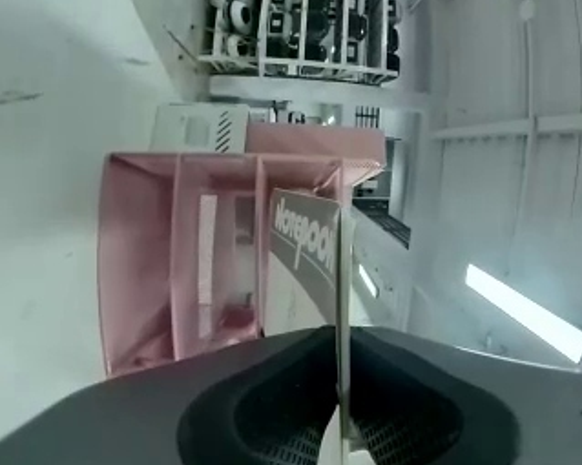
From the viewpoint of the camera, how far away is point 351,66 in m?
2.369

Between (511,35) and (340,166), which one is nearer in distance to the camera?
(340,166)

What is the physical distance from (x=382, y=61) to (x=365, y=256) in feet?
13.764

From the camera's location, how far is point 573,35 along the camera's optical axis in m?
1.018

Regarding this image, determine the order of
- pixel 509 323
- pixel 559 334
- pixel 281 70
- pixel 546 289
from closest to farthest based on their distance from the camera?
pixel 559 334 < pixel 546 289 < pixel 509 323 < pixel 281 70

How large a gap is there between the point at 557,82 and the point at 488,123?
0.873 metres

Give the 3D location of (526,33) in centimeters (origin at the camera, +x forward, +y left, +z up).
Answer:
(144.1, -197.2, 166.6)

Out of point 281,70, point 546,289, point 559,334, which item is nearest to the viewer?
point 559,334

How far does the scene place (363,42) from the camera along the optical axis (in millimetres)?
2462

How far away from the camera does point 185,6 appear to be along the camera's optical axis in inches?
71.05

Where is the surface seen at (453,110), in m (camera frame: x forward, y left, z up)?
(2.719, -1.926, 1.445)

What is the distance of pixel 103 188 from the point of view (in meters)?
0.258

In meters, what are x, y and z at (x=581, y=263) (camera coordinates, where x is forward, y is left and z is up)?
(1.291, -1.953, -0.300)

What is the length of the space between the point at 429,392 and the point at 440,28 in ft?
13.026

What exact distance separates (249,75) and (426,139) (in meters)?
2.269

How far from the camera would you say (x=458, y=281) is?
9.266 feet

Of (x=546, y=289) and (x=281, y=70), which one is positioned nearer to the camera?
(x=546, y=289)

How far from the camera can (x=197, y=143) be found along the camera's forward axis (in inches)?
13.93

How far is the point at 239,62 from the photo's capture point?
2.494 m

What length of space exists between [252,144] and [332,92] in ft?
9.551

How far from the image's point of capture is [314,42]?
242.6 cm

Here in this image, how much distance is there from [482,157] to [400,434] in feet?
9.968

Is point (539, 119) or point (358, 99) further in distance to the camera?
point (358, 99)
